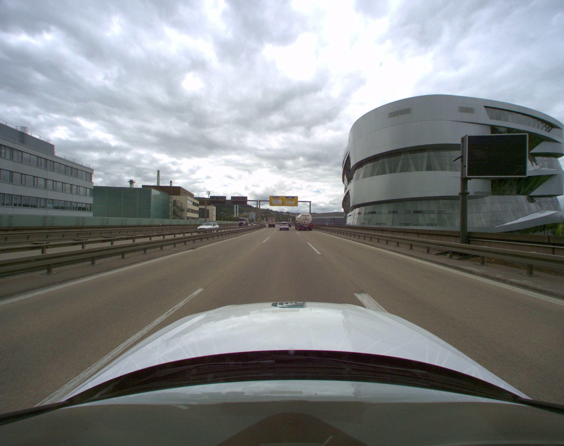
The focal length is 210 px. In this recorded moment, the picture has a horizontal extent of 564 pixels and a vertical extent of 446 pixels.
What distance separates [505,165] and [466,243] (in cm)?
316

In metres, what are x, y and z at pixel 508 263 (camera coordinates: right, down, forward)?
(7.11, 1.33, 6.74)

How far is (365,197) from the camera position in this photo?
6703cm

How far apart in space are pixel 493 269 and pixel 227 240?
1757 cm

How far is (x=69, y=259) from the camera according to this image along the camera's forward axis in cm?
634

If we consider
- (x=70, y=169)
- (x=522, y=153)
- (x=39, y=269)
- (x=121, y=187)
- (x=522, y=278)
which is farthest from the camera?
(x=121, y=187)

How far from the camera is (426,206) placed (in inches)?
2308

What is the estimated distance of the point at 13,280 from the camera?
17.7ft

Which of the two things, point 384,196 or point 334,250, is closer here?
point 334,250

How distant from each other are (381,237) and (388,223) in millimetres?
53672

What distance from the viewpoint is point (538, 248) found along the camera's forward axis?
6.14 meters

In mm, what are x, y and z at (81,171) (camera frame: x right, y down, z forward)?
(-47060, -11384, 48551)

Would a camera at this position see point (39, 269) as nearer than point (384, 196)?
Yes

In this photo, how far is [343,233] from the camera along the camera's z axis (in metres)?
24.1

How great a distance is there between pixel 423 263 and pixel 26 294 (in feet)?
36.6

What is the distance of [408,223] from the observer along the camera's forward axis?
193ft

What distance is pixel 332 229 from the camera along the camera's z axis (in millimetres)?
28509

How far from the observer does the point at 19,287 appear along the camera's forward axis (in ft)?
16.4

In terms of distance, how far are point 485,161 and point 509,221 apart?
3124 inches

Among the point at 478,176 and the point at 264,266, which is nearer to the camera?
the point at 264,266

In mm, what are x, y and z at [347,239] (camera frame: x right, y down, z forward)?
(5249, 1522, 17965)

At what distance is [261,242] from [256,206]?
44.3m

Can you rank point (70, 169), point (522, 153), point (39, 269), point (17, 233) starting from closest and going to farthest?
1. point (39, 269)
2. point (522, 153)
3. point (17, 233)
4. point (70, 169)
